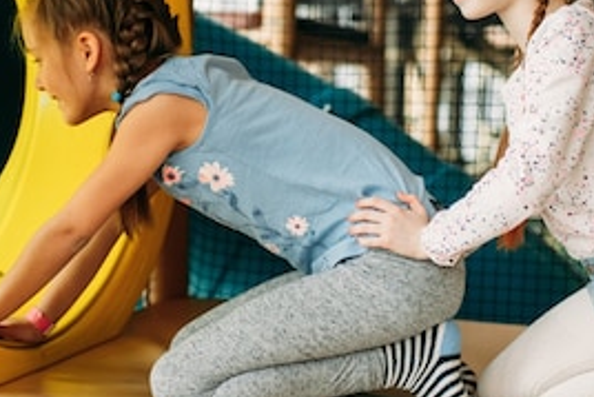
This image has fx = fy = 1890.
Q1. is the striped sock at (442, 380) further away than 5.1m from cam
Answer yes or no.
A1. no

Q2. If I'm looking through this camera, how far away is the gray legging? In m, please. A rough figure will do.
A2. about 2.4m

Q3. Say the depth of the white floral blouse. In m, please. A rough figure will do.
A3. about 2.3m

Q4. How far from the camera would you say the girl with braided hair at (242, 191) is? In m, please. A rough figure will do.
A4. about 2.5m

